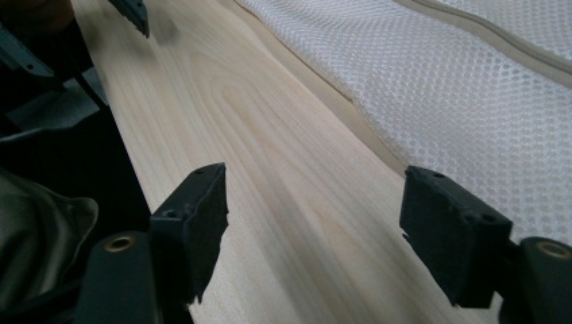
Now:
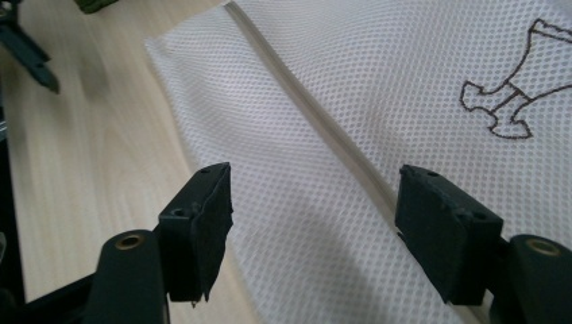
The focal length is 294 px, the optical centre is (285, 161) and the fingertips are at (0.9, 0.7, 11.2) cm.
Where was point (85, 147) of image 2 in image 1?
[174, 69]
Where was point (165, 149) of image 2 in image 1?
[253, 54]
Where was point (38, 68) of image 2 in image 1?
[138, 6]
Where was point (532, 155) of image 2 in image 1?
out of view
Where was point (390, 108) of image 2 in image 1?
out of view
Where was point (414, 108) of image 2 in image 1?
out of view
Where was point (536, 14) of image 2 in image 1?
out of view
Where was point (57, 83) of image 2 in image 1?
[147, 26]
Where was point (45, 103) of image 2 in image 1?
[128, 48]
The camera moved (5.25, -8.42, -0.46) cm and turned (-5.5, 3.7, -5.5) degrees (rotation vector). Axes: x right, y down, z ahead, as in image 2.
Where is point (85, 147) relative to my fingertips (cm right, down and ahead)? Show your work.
Same point in image 1: (174, 69)
Lens distortion: small
Without the rotation = (174, 69) rotated by (5.5, -3.7, 5.5) degrees = (158, 22)
Disparity in y = 22 − 147 = -125 px
Pixels from centre = 22 − 161 = -139 px
Depth = (focal length × move down − pixels from centre × move ahead) / disparity = (294 × (-8.42) − (-139) × (-0.46)) / (-125) = (-2475.48 − 63.94) / (-125) = -2539.42 / (-125) = 20.3 cm
Right of the camera = (x − centre x) × depth / focal length = (85 − 285) × 20.3 / 294 = -13.8 cm
Down from the camera = (y − centre y) × depth / focal length = (147 − 161) × 20.3 / 294 = -1.0 cm
From the fingertips = (right, down, depth) − fingertips = (-13.8, -1.0, 20.3) − (0.9, 0.7, 11.2) = (-14.7, -1.7, 9.1) cm
Would the fingertips close on that exact spot? no
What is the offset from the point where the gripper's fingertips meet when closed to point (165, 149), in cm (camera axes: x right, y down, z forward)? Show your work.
Same point in image 1: (253, 54)
Lens distortion: small
Without the rotation = (253, 54) rotated by (5.5, -3.7, 5.5) degrees = (244, 16)
Disparity in y = 16 − 149 = -133 px
Pixels from centre = 16 − 161 = -145 px
Depth = (focal length × move down − pixels from centre × move ahead) / disparity = (294 × (-8.42) − (-145) × (-0.46)) / (-133) = (-2475.48 − 66.7) / (-133) = -2542.18 / (-133) = 19.1 cm
Right of the camera = (x − centre x) × depth / focal length = (165 − 285) × 19.1 / 294 = -7.8 cm
Down from the camera = (y − centre y) × depth / focal length = (149 − 161) × 19.1 / 294 = -0.8 cm
From the fingertips = (right, down, depth) − fingertips = (-7.8, -0.8, 19.1) − (0.9, 0.7, 11.2) = (-8.7, -1.5, 7.9) cm
Would the fingertips close on that exact spot? no
